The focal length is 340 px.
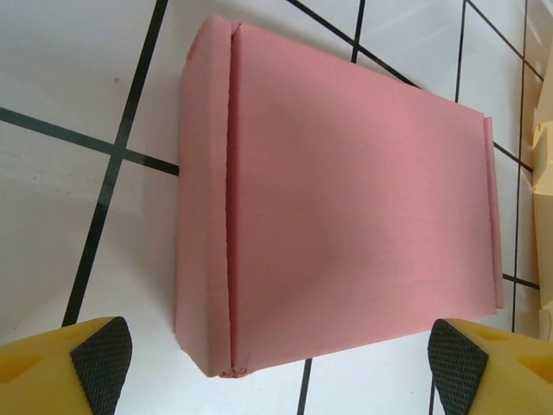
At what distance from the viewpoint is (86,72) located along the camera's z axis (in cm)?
11.5

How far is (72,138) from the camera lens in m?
0.111

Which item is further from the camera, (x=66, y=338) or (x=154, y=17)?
(x=154, y=17)

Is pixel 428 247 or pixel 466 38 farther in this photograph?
pixel 466 38

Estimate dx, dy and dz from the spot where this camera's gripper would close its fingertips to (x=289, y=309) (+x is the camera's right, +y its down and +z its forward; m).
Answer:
(0.003, -0.003, 0.012)

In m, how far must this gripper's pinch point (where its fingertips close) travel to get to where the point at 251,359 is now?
0.012

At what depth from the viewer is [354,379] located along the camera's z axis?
0.560ft

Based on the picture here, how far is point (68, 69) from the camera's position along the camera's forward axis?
0.369 feet

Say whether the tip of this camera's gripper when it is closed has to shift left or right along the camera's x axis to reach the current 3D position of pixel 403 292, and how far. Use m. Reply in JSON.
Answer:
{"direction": "right", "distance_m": 0.045}

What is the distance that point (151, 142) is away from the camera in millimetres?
125

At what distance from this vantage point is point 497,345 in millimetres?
73

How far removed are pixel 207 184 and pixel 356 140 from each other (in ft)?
0.204

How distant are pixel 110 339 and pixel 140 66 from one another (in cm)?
9.5

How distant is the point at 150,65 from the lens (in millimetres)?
127

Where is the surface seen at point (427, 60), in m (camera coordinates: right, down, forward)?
(0.102, -0.099, 0.226)

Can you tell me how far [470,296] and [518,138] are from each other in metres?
0.215

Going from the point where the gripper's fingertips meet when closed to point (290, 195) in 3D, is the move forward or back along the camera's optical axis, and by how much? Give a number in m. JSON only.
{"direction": "forward", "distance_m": 0.019}

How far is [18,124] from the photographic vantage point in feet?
0.341

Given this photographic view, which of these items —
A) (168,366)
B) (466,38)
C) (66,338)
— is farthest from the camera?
(466,38)

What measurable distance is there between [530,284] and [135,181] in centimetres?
32.0

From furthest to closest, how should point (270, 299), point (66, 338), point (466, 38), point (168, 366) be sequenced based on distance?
1. point (466, 38)
2. point (168, 366)
3. point (270, 299)
4. point (66, 338)

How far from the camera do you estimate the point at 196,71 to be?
11.4cm

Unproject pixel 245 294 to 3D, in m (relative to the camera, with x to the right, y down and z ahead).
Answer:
(-0.008, 0.024, 0.099)

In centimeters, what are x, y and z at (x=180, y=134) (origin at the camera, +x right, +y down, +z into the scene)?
(-3.6, -2.9, 13.0)

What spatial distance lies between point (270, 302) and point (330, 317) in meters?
0.024
